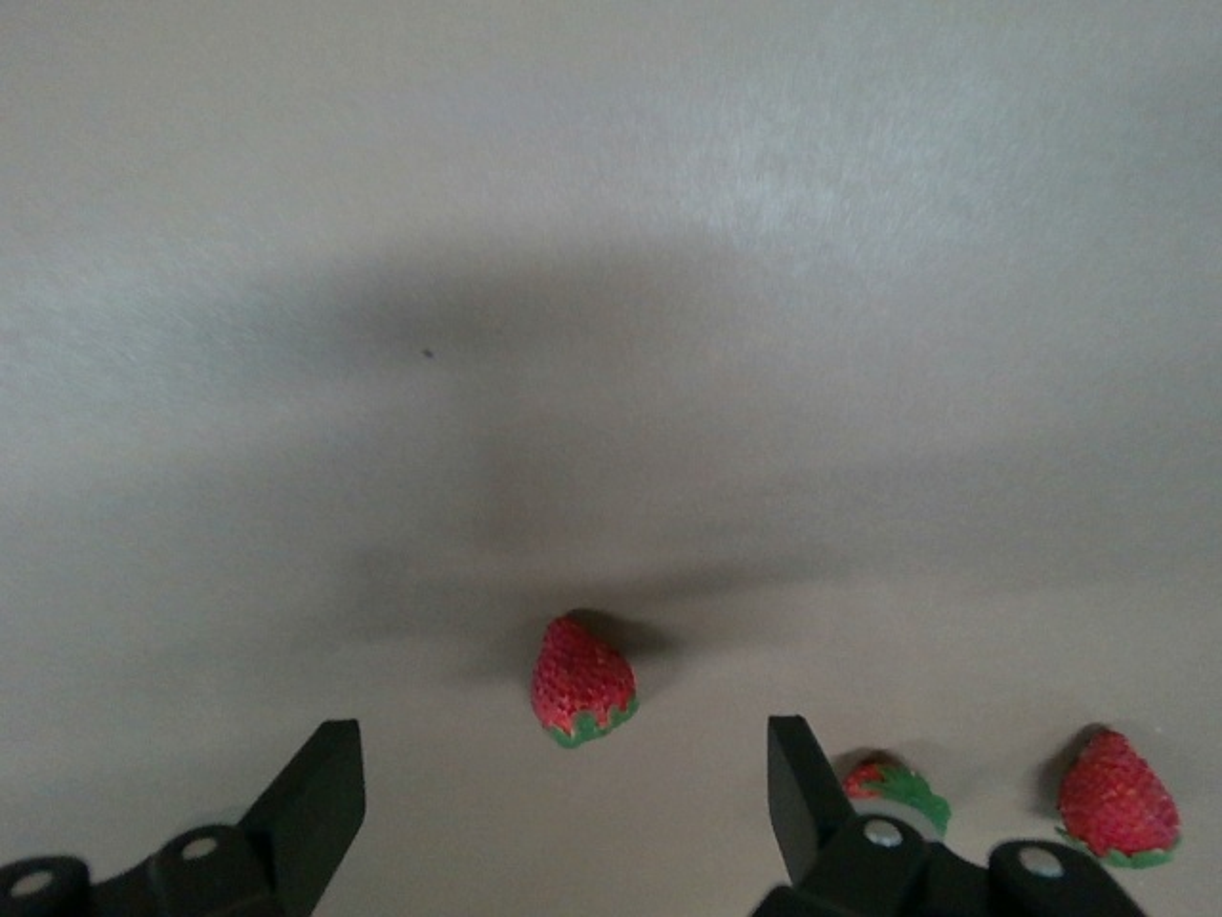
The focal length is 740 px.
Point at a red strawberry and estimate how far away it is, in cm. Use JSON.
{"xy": [583, 686], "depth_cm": 21.4}
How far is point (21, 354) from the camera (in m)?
0.22
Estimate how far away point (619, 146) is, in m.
0.19
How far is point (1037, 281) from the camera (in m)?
0.20
